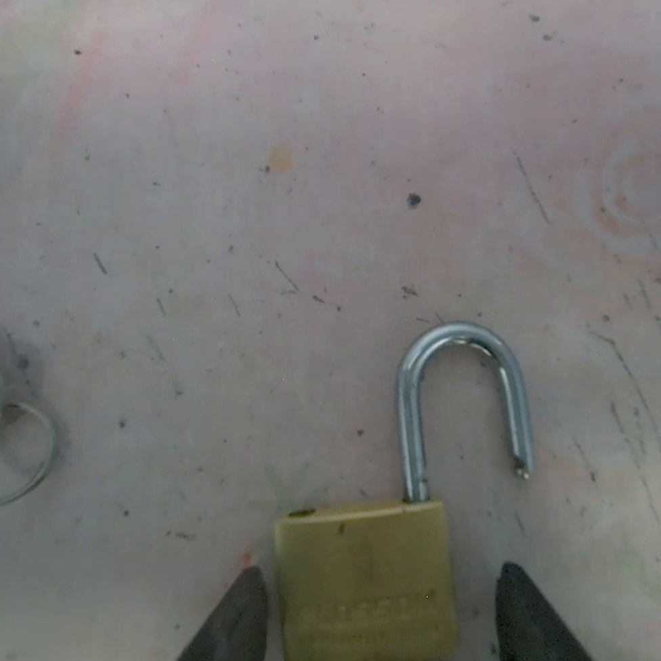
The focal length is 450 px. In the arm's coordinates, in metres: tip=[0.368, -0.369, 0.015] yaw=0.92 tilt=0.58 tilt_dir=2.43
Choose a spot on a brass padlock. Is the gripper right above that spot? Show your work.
Brass padlock: at (364, 583)
Going straight down, the gripper lands at: (373, 588)
Offset right in the image ≈ -0.002 m
Offset up in the image ≈ 0.002 m
Image right, in the arm's axes = (cos(yaw), sin(yaw)) = (cos(0.92), sin(0.92)) = (0.606, 0.796)
Image up, in the arm's axes = (-sin(yaw), cos(yaw)) = (-0.796, 0.606)
Move = offset right × image right + offset up × image up = -0.002 × (0.606, 0.796) + 0.002 × (-0.796, 0.606) = (-0.003, 0.000) m
Goal = tip + move = (0.368, -0.369) + (-0.003, 0.000) = (0.365, -0.369) m
Distance to move = √((-0.003)² + 0.000²) = 0.003 m
Lined up (within 0.02 m)? 0.003 < 0.02, so yes
